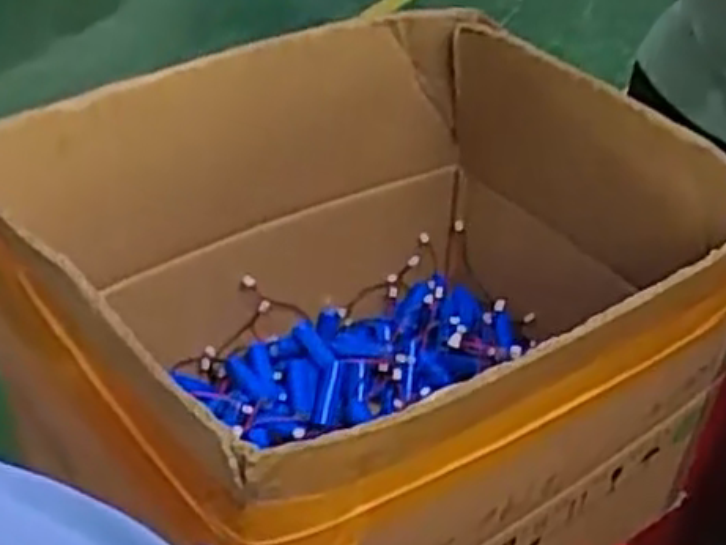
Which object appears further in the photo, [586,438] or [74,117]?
[74,117]

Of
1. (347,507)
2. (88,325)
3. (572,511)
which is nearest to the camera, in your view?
(347,507)

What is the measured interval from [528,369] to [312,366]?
354 mm

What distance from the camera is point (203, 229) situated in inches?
28.46

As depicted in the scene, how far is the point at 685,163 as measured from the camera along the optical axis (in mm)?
630

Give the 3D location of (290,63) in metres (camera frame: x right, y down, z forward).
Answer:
(-0.043, -0.128, 0.675)

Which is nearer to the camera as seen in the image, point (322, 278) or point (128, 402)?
point (128, 402)

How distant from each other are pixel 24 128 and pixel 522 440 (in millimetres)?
324

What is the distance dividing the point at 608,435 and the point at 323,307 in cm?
31.5

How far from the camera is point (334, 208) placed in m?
0.780

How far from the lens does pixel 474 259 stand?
2.821ft

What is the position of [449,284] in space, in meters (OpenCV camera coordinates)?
(0.072, 0.010, 0.869)

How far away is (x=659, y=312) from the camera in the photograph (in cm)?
51.6

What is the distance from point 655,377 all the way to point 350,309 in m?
0.327

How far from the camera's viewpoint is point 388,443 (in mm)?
445

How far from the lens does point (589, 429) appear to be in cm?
55.2

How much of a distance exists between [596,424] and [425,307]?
28.8cm

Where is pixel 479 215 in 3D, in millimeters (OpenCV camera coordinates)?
(92, -44, 828)

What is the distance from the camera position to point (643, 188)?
678 millimetres

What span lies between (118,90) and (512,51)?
0.827 feet

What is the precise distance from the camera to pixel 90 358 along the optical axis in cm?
52.1

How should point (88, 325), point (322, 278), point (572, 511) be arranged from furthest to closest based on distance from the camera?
1. point (322, 278)
2. point (572, 511)
3. point (88, 325)
